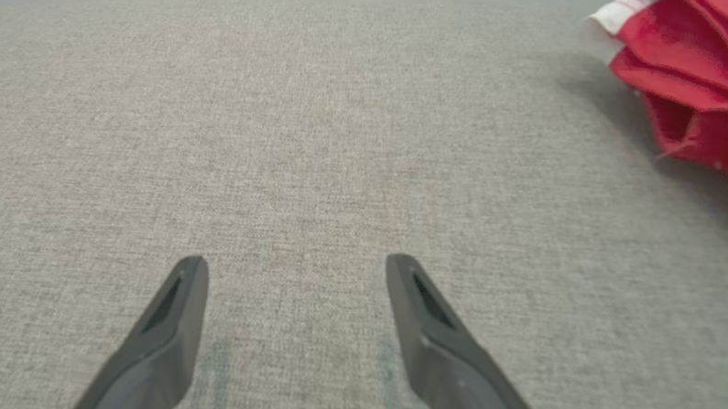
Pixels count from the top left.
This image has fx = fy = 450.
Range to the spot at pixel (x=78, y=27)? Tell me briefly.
Looking through the camera, the spot at pixel (x=78, y=27) is about 26.3 centimetres away.

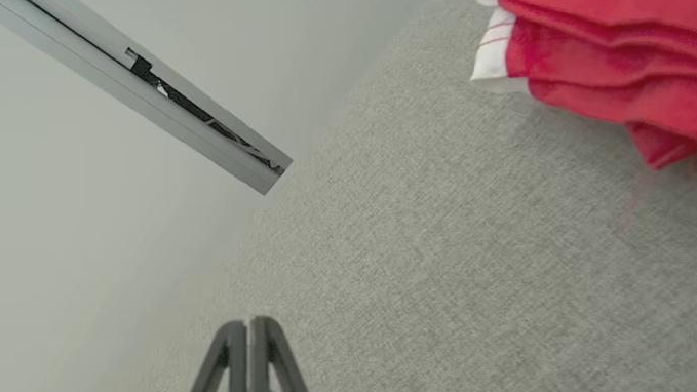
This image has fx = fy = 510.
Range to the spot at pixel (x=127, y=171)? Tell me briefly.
Looking through the camera, the spot at pixel (x=127, y=171) is about 66.9 centimetres away.

